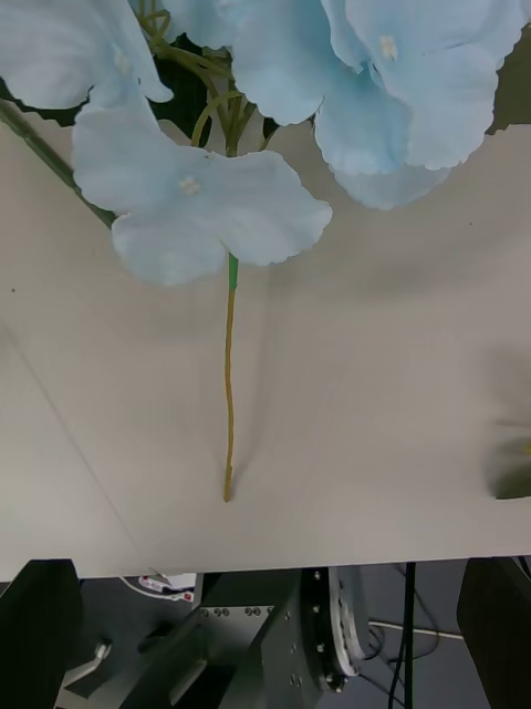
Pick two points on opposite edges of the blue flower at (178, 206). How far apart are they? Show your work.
Actual size ≈ 6.3 cm
Edge pixels: (74, 172), (307, 248)
Apparent size = √((307 - 74)² + (248 - 172)²) = 245 px
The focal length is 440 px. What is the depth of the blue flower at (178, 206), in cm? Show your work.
Distance = focal length · actual size / apparent size = 440 · 6.3 / 245 = 11.3 cm
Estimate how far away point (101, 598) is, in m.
1.648
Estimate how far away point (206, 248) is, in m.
0.124
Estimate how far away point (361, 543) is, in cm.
28.2
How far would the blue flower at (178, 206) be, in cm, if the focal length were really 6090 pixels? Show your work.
Distance = focal length · actual size / apparent size = 6090 · 6.3 / 245 = 156.6 cm
